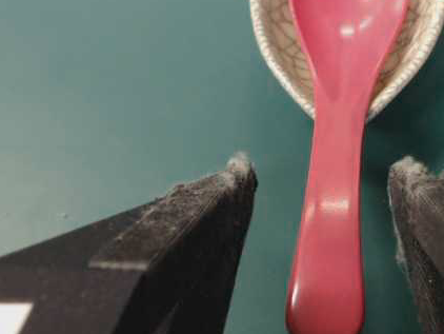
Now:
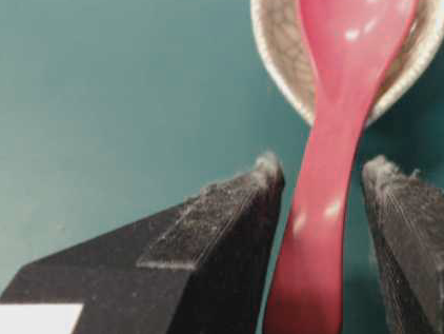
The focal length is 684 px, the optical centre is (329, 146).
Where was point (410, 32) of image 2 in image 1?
[406, 28]
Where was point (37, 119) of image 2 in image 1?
[34, 113]
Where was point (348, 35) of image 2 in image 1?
[345, 32]
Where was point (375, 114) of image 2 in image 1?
[374, 110]
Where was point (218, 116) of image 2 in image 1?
[215, 113]
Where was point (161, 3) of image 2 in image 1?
[161, 1]
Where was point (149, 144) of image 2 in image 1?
[146, 140]
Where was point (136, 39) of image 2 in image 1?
[135, 36]
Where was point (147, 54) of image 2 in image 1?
[146, 50]
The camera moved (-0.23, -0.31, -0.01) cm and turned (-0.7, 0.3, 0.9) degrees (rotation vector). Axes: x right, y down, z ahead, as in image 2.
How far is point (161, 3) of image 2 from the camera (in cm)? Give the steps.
Match in image 1: (161, 1)
Lens distortion: small
Without the rotation = (161, 1) rotated by (0.7, -0.3, -0.9) degrees = (154, -5)
Parallax in y = -5 - 3 = -8 px, too small to triangulate
Depth ≈ 25.6 cm
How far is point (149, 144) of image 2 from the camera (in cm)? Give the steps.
Match in image 1: (146, 140)
Lens distortion: small
Without the rotation = (146, 140) rotated by (0.7, -0.3, -0.9) degrees = (142, 135)
Parallax in y = 135 - 144 = -9 px, too small to triangulate
Depth ≈ 22.2 cm
